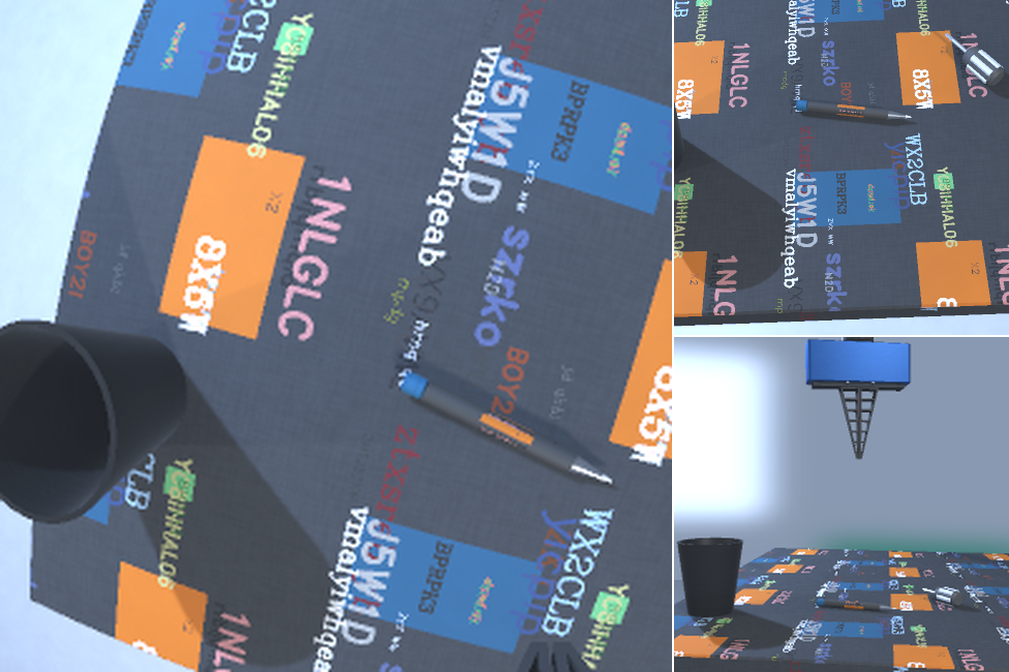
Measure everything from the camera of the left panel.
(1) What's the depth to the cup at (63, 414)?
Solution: 0.323 meters
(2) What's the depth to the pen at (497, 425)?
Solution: 0.296 meters
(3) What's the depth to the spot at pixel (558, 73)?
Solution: 0.290 meters
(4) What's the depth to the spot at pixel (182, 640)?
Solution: 0.353 meters
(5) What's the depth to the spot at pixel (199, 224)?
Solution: 0.333 meters
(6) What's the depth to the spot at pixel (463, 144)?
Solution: 0.302 meters
